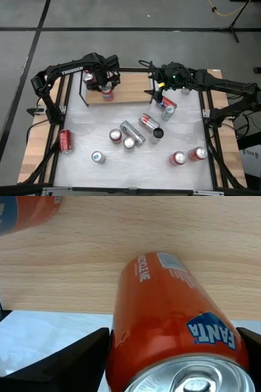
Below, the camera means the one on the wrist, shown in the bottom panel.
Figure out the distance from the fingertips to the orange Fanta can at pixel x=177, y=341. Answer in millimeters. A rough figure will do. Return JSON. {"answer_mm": 39}
